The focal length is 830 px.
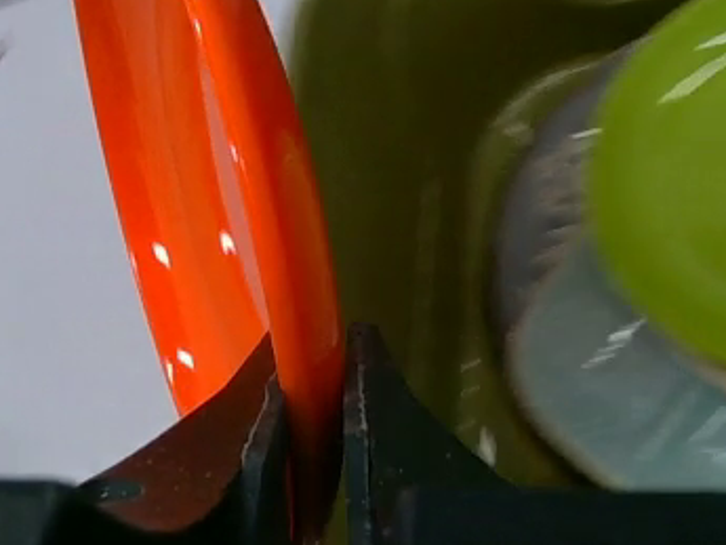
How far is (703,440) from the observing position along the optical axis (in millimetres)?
286

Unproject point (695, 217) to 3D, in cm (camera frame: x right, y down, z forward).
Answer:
(11.6, -1.9, 28.6)

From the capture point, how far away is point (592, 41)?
380 millimetres

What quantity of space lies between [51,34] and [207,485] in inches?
27.19

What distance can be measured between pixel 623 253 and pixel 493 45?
0.428 feet

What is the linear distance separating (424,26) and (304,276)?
10.51 inches

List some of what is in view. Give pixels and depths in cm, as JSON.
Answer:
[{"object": "plastic bin", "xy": [405, 47], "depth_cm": 34.7}, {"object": "orange-red plate", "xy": [182, 152], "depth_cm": 20.9}]

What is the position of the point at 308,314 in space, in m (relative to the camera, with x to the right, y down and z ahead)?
(-0.007, 0.005, 0.106)

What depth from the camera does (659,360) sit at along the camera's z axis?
29.6 cm

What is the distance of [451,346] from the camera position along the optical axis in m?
0.38

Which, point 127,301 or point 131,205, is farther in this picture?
point 127,301

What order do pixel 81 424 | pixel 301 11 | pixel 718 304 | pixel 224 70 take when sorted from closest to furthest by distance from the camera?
pixel 224 70
pixel 718 304
pixel 301 11
pixel 81 424

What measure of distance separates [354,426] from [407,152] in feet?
0.89

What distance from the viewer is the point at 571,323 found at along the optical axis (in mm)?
319

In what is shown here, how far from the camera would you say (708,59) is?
0.978 ft

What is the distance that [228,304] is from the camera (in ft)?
0.67

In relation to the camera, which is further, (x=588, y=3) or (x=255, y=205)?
(x=588, y=3)

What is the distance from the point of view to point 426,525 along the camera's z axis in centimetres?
3.4
